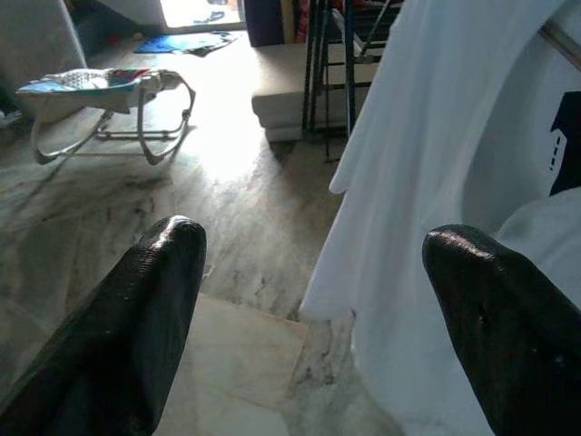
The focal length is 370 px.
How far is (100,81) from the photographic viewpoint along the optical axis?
1.340m

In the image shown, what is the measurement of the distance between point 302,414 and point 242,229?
0.511 m

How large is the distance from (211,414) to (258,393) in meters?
0.094

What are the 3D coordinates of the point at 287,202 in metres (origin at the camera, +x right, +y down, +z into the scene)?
(-0.015, -0.044, 1.116)

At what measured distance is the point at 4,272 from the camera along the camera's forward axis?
3.126 ft

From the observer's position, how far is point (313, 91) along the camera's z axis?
115.0 cm

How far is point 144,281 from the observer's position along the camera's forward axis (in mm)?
65

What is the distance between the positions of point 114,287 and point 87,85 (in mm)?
1425

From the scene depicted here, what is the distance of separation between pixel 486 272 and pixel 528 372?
0.75 inches

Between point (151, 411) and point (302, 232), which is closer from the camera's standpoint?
point (151, 411)

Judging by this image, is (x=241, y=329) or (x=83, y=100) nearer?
(x=241, y=329)

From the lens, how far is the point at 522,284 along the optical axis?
65mm

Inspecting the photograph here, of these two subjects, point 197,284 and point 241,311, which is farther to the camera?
point 241,311

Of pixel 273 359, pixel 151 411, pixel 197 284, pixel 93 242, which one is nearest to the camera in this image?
pixel 151 411

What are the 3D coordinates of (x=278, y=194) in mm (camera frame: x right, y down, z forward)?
(-43, -68, 1143)

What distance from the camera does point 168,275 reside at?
7.2 centimetres

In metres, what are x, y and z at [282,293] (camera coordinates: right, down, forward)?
(-0.022, 0.185, 0.882)

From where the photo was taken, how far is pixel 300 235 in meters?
1.011

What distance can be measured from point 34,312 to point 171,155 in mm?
668

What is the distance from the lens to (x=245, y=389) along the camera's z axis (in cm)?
72.9

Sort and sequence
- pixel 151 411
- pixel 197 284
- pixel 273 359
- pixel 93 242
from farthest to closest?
pixel 93 242 > pixel 273 359 > pixel 197 284 > pixel 151 411

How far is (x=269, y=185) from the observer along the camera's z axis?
117.9cm

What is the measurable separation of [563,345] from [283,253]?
3.010 feet
